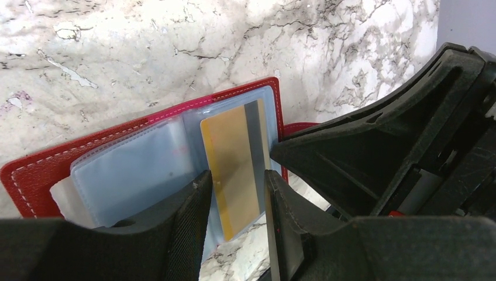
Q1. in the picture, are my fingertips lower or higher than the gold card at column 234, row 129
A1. Lower

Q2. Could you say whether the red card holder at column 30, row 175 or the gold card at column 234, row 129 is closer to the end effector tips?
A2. The gold card

